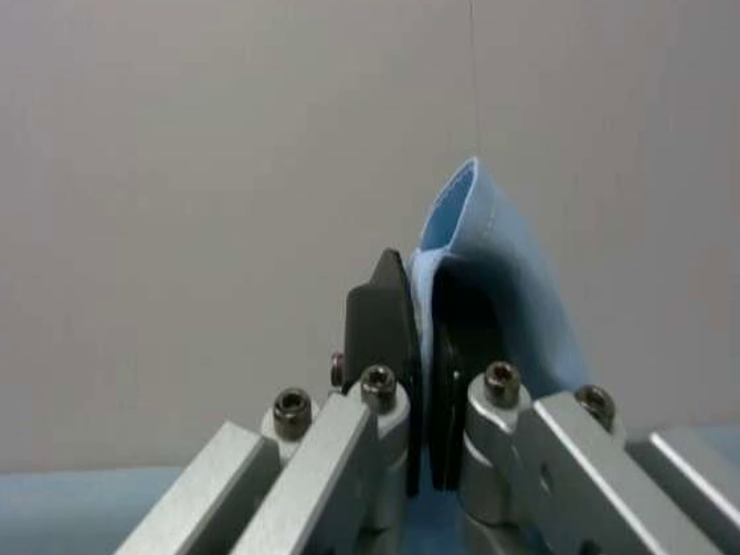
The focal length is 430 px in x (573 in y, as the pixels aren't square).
How far away from the viewer does point (329, 179) sit?
[A] 682mm
[B] 1073mm
A
what is distance of point (588, 115) to the camera
[A] 667mm
[B] 970mm
A
What's the depth of point (730, 276) in this frame?
[A] 1436mm
[B] 3132mm
[C] 658mm
C
